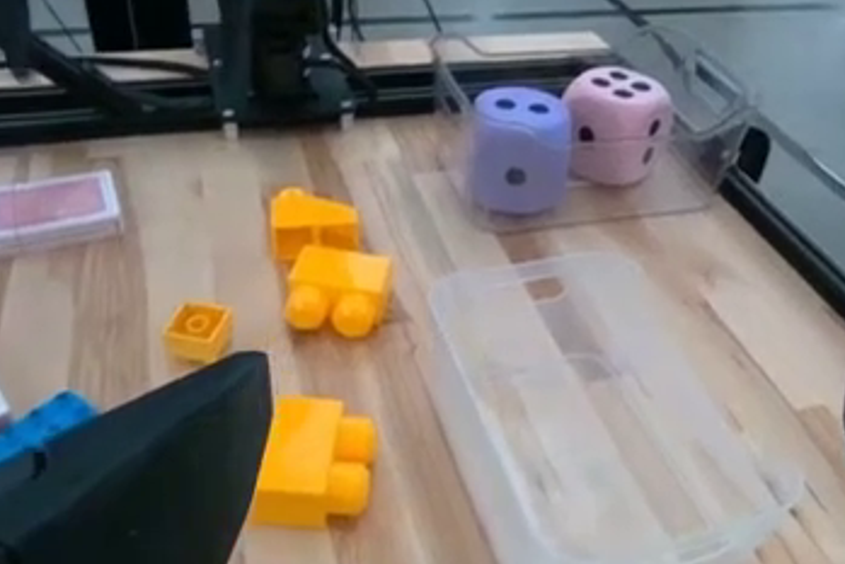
Could you tell me whether the purple die at (519, 151) would fit into a gap 0.12 m wide? (yes/no) -> yes
Guess how far the purple die at (519, 151) is from the lens. Give it in m. Roughly is fine. -> 0.63
